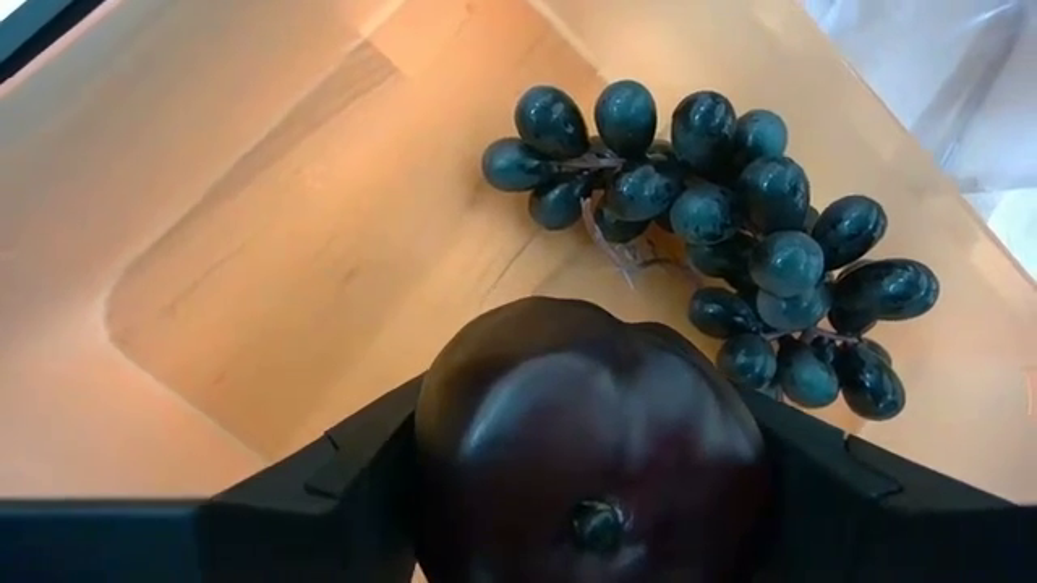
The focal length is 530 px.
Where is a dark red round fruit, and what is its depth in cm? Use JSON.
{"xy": [595, 485], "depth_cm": 6.9}
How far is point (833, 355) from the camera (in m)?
0.169
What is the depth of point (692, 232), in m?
0.148
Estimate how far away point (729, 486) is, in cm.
7.1
